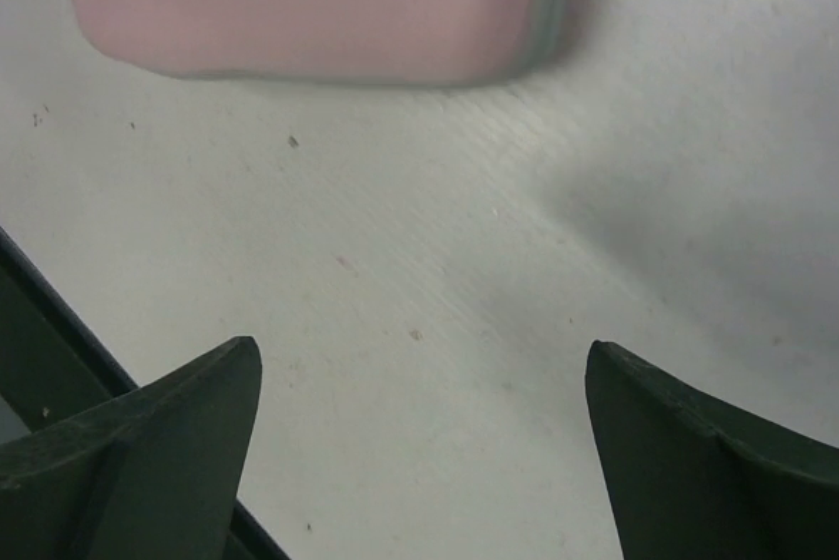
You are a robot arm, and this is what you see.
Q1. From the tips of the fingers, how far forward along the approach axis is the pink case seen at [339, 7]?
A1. 3.1in more.

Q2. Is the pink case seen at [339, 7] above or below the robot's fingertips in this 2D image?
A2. The pink case seen at [339, 7] appears above the robot's fingertips in the 2D image.

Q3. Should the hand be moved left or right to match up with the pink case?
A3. That's left.

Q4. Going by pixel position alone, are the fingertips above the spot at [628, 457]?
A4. Yes.

